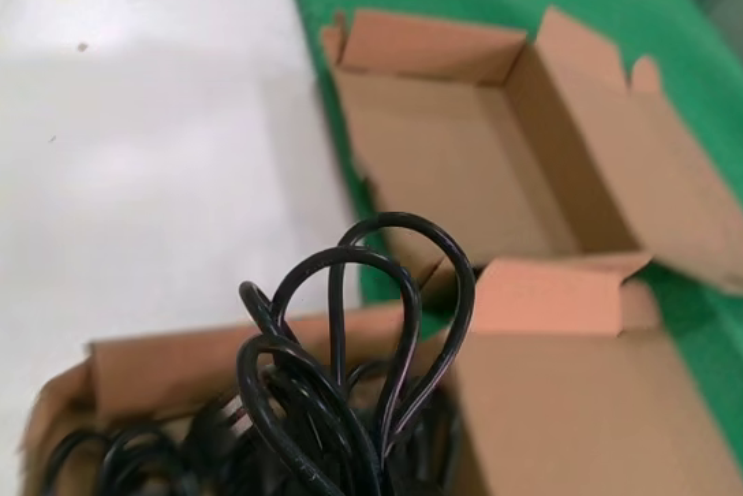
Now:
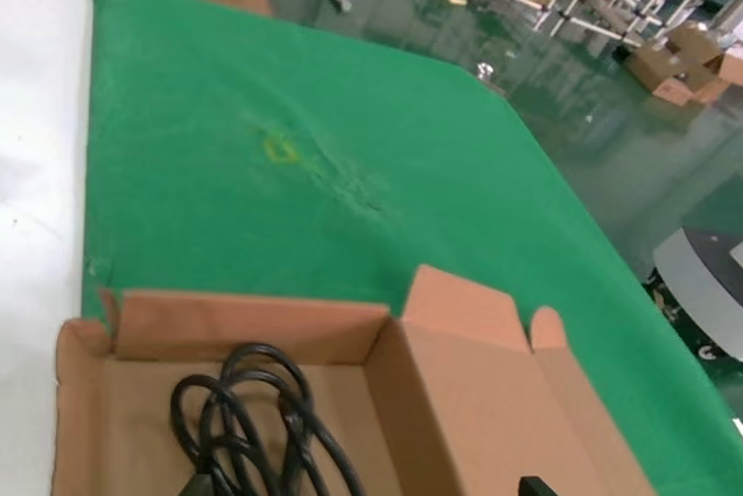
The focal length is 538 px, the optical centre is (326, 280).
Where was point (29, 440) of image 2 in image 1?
[300, 112]
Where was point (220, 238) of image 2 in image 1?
[388, 2]
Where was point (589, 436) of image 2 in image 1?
[675, 149]
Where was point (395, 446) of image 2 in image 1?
[530, 132]
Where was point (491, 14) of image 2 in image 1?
out of view
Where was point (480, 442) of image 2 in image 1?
[594, 122]
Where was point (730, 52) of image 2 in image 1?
out of view
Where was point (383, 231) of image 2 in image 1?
[507, 2]
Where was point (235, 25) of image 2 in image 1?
out of view
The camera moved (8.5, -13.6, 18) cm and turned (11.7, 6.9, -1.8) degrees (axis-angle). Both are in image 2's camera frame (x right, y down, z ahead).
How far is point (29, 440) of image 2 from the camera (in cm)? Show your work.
Same point in image 1: (300, 112)
Lens distortion: small
Without the rotation = (300, 112) rotated by (-11.7, -6.9, 1.8) degrees = (240, 224)
Disparity in y = 224 - 440 = -216 px
Pixels from centre = 224 - 280 = -56 px
Depth = (focal length × move down - pixels from centre × move ahead) / disparity = (538 × (-13.6) - (-56) × 18) / (-216) = (-7316.8 - (-1008)) / (-216) = -6308.8 / (-216) = 29.2 cm
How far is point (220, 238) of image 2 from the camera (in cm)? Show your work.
Same point in image 1: (388, 2)
Lens distortion: small
Without the rotation = (388, 2) rotated by (-11.7, -6.9, 1.8) degrees = (327, 132)
Disparity in x = 327 - 220 = 107 px
Pixels from centre = 327 - 326 = 1 px
Depth = (focal length × move right - pixels from centre × move ahead) / disparity = (538 × 8.5 - 1 × 18) / 107 = (4573 - 18) / 107 = 4555 / 107 = 42.6 cm
